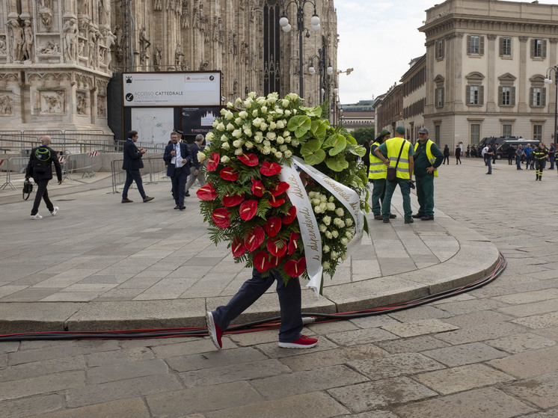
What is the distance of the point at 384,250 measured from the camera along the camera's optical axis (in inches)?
305

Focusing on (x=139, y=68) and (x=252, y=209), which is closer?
(x=252, y=209)

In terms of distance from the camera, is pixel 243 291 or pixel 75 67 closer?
pixel 243 291

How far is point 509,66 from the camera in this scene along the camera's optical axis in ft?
198

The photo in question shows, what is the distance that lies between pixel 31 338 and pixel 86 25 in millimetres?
22623

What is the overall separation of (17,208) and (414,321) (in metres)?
11.0

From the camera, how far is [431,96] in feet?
207

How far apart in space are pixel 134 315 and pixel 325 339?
1.52 meters

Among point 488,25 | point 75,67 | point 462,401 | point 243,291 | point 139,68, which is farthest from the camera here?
point 488,25

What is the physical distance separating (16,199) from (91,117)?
11.4 metres

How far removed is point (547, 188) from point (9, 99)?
2019 cm

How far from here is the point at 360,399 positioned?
3.39m

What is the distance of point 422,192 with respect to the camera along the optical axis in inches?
432

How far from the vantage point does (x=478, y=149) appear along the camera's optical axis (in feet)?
185

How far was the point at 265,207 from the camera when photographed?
153 inches

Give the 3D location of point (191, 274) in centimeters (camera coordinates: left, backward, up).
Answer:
(90, -641, -68)

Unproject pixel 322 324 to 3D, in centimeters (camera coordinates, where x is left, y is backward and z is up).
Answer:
(-34, -496, -92)

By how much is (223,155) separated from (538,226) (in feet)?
26.1

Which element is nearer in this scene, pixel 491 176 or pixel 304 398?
pixel 304 398

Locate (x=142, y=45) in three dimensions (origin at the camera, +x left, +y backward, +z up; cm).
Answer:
(706, -3212, 843)

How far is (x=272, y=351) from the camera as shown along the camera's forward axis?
4.29m

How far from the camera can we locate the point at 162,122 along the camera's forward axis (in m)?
27.0

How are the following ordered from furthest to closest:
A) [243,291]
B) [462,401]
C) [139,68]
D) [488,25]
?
[488,25], [139,68], [243,291], [462,401]
